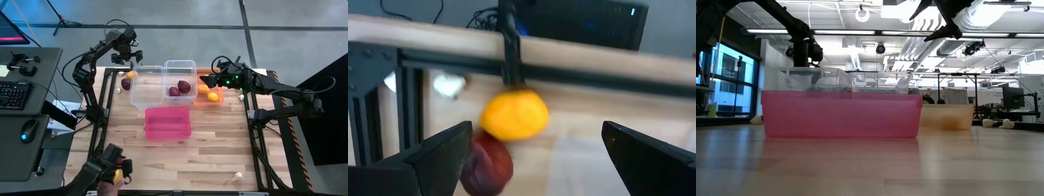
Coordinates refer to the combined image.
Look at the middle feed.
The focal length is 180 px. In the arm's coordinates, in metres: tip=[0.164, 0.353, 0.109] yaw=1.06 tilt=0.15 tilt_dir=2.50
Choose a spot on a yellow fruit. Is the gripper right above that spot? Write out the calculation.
Yellow fruit: at (514, 114)
Where the gripper would land: (532, 105)
Offset right in the picture ≈ -0.017 m
Offset up in the picture ≈ -0.010 m
Picture right, in the arm's axes = (cos(yaw), sin(yaw)) = (cos(1.06), sin(1.06)) = (0.489, 0.872)
Picture up, in the arm's axes = (-sin(yaw), cos(yaw)) = (-0.872, 0.489)
Move = offset right · picture right + offset up · picture up = -0.017 · (0.489, 0.872) + (-0.010) · (-0.872, 0.489) = (0.000, -0.020) m
New position = tip + move = (0.164, 0.353) + (0.000, -0.020) = (0.164, 0.333) m
Length of the move = √(0.000² + (-0.020)²) = 0.02000 m
Lined up (within 0.02 m)? 0.02000 ≥ 0.02, so no
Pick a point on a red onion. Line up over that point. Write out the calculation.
Red onion: at (486, 164)
Where the gripper would land: (532, 105)
Offset right in the picture ≈ -0.049 m
Offset up in the picture ≈ -0.065 m
Picture right, in the arm's axes = (cos(yaw), sin(yaw)) = (cos(1.06), sin(1.06)) = (0.489, 0.872)
Picture up, in the arm's axes = (-sin(yaw), cos(yaw)) = (-0.872, 0.489)
Move = offset right · picture right + offset up · picture up = -0.049 · (0.489, 0.872) + (-0.065) · (-0.872, 0.489) = (0.033, -0.075) m
New position = tip + move = (0.164, 0.353) + (0.033, -0.075) = (0.197, 0.278) m
Length of the move = √(0.033² + (-0.075)²) = 0.082 m
Lined up already (within 0.02 m)? 0.082 ≥ 0.02, so no
